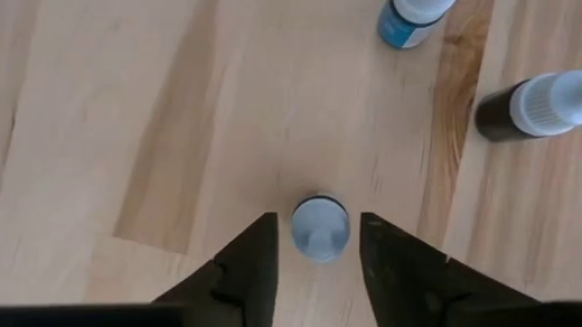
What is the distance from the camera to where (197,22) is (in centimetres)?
14.0

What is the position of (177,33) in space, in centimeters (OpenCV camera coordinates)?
(-4.4, -5.1, 14.0)

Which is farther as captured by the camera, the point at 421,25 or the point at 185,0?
the point at 185,0

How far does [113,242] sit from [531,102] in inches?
5.94

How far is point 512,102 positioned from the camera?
0.11 m

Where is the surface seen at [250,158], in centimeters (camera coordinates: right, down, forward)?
(-1.6, -0.2, 13.8)

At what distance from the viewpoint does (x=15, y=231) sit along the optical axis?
144 millimetres

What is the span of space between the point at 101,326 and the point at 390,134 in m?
0.12

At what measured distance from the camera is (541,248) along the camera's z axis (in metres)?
0.13

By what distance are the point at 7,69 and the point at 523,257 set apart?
21.3 centimetres

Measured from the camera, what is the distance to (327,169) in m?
0.14

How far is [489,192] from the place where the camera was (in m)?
0.13

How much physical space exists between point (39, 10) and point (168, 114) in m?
0.07

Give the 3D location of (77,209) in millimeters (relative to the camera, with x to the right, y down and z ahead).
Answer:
(-85, 18, 142)

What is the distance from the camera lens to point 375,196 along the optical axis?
13.6 cm

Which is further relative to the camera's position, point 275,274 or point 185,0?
point 185,0

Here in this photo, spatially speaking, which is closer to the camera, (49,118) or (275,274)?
(275,274)

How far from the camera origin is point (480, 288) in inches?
2.45

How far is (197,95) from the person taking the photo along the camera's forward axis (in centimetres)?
14.0

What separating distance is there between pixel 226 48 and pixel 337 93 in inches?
1.81

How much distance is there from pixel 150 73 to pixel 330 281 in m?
0.11
